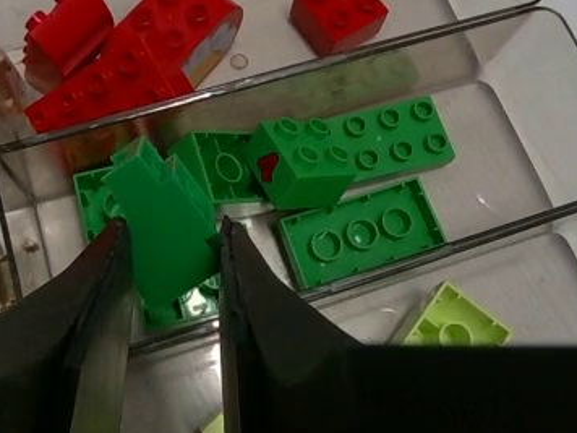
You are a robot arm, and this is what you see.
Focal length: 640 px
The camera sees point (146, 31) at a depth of 24.9 cm.
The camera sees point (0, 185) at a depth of 20.3 cm.
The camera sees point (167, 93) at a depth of 23.1 cm.
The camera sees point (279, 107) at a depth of 25.9 cm.
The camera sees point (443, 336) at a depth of 25.6 cm.
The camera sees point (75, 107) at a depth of 23.6 cm.
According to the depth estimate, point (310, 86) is 25.2 cm from the camera.
